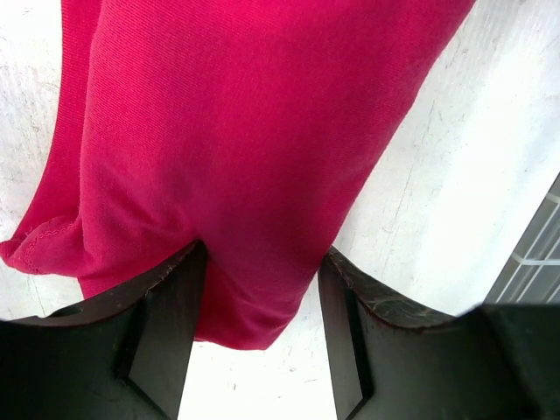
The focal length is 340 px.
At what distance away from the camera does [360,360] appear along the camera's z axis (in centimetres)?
7.4

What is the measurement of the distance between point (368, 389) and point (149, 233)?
101 mm

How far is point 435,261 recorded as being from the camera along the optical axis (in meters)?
0.216

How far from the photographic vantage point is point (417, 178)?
0.181 metres

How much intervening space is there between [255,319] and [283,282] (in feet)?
0.090

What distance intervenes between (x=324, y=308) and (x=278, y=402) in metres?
0.184

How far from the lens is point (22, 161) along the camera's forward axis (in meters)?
0.143

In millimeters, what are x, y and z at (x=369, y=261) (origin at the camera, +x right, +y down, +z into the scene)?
(58, 29, 207)

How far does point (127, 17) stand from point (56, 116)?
2.34 inches

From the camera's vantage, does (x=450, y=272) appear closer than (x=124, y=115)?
No

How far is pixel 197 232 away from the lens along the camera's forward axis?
0.139 metres

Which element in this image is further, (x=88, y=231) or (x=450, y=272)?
(x=450, y=272)

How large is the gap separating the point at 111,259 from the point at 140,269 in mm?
13

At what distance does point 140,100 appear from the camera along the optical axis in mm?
113

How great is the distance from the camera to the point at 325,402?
283mm

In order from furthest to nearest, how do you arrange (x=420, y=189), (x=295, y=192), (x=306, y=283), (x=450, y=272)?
(x=450, y=272)
(x=420, y=189)
(x=306, y=283)
(x=295, y=192)

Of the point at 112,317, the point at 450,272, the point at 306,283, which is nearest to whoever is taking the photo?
the point at 112,317

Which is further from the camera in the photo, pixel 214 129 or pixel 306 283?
pixel 306 283

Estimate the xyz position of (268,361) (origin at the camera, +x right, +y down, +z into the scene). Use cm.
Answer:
(-0.4, 10.5, 24.2)

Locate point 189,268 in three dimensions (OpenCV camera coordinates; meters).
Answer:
(-0.030, 0.020, 0.123)

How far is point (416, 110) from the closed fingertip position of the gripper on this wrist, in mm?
98

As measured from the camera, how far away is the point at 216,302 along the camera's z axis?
15.6 centimetres

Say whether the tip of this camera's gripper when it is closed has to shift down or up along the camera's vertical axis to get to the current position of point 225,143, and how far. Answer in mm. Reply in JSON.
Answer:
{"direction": "up", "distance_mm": 41}

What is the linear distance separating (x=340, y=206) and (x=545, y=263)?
0.203 m

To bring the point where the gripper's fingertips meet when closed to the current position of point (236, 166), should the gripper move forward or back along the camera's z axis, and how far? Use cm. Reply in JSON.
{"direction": "back", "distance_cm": 2.8}

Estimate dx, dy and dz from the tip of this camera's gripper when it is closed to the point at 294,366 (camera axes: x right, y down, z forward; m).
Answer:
(0.021, 0.095, 0.100)

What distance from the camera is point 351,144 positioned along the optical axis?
0.385 feet
